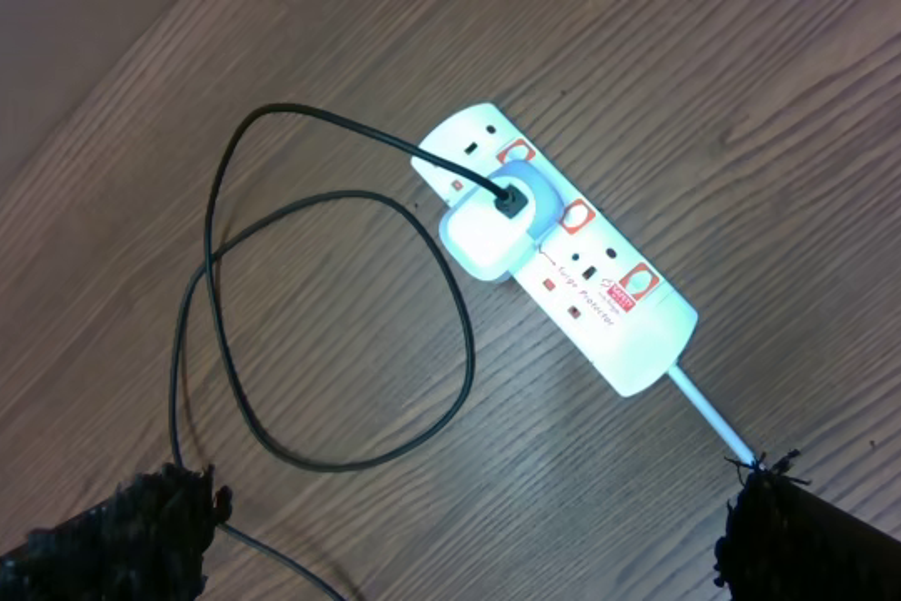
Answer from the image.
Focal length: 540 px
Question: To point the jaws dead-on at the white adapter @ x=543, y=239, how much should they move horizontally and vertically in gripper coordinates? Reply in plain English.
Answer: Go 3.6 cm right and 2.8 cm down.

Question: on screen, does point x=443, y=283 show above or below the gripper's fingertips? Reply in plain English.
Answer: In the image, point x=443, y=283 is above the gripper's fingertips.

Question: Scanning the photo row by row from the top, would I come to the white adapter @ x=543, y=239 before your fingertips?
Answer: Yes.

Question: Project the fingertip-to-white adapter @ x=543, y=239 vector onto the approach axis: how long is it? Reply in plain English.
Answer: Around 22.8 cm to go.

